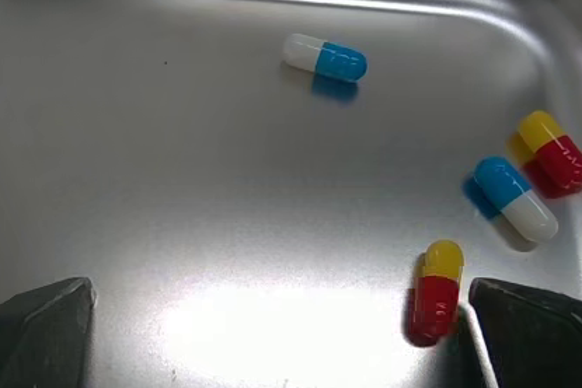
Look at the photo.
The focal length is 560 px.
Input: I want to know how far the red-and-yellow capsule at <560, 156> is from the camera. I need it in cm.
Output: approximately 11.6 cm
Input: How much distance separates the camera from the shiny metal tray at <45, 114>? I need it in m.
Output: approximately 0.122 m
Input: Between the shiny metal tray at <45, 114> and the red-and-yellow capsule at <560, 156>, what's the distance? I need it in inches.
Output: approximately 4.4 in
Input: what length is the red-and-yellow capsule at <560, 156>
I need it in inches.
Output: approximately 0.7 in
